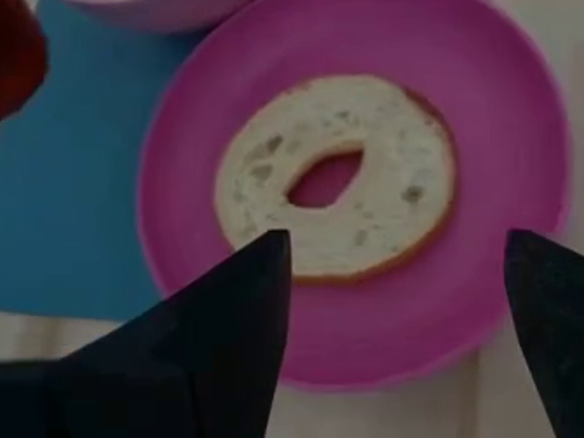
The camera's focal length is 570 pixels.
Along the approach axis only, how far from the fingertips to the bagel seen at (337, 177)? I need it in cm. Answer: 14.1
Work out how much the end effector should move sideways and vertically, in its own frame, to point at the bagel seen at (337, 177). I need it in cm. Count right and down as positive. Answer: -1.8, 3.9
